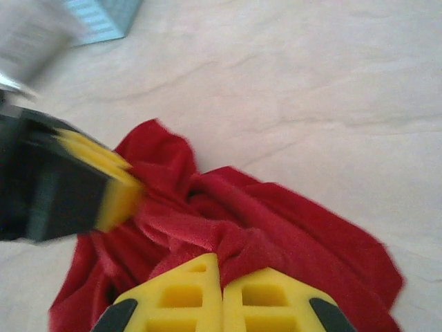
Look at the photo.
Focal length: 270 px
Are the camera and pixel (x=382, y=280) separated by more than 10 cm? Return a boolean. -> true
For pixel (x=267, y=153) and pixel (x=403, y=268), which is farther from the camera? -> pixel (x=267, y=153)
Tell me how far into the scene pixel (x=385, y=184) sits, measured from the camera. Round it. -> roughly 23 cm
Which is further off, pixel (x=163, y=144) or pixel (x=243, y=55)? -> pixel (x=243, y=55)
